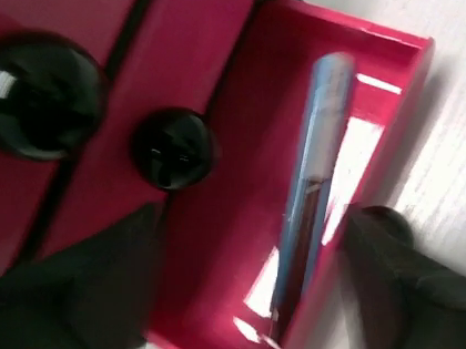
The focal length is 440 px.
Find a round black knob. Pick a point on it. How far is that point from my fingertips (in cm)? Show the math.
Where the fingertips would meet: at (248, 213), depth ~ 14.9 cm
Round black knob: at (34, 94), depth ~ 9.7 cm
Ahead = object depth - fingertip depth = 9.7 - 14.9 = -5.2 cm
Right of the fingertips ~ -4.6 cm
Down from the fingertips ~ -3.3 cm
Straight-line distance = sqrt(ahead**2 + right**2 + down**2) = sqrt((-5.2)**2 + (-4.6)**2 + (-3.3)**2) = 7.7 cm
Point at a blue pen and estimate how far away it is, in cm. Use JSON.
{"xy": [314, 171], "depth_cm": 21.4}
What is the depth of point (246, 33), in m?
0.193
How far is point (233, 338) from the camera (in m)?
0.219
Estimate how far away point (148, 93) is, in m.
0.151
